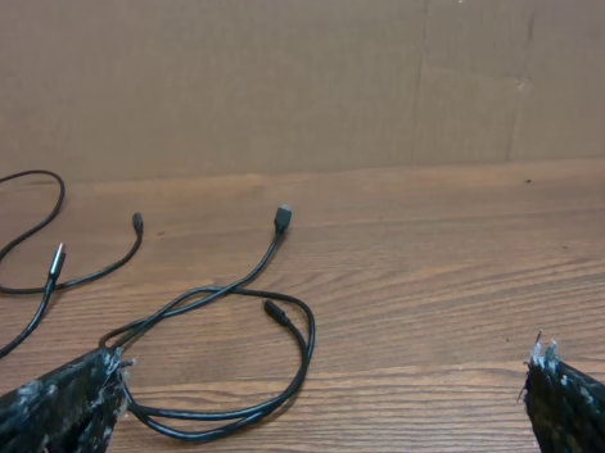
**Need the closer of the point at (299, 64) and the point at (190, 424) to the camera.**
the point at (190, 424)

**How distant is the point at (59, 164) from the point at (424, 128)?**
52.9 cm

**Estimate the distance between the camera and the point at (59, 164).**
62.2 cm

**What's the distance to the point at (188, 170) from the camera position?**
62.4 cm

**For this image, determine the depth of the point at (71, 172).**
62.7 cm

**Distance between the point at (71, 172) and the point at (188, 170) please**
16.9 cm

**Need depth of the point at (424, 128) from the camera.**
59.3 cm

